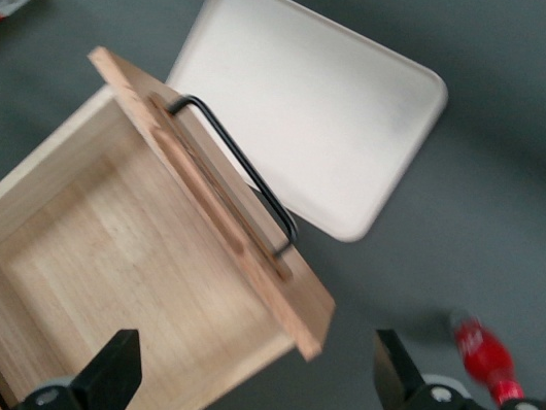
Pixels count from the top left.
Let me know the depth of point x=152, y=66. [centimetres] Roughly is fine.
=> It's about 64 centimetres away.
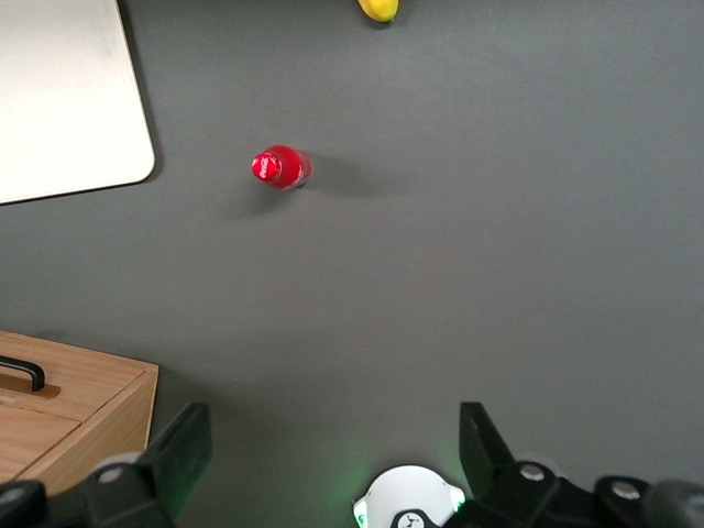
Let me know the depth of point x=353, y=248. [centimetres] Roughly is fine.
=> It's about 64 centimetres away.
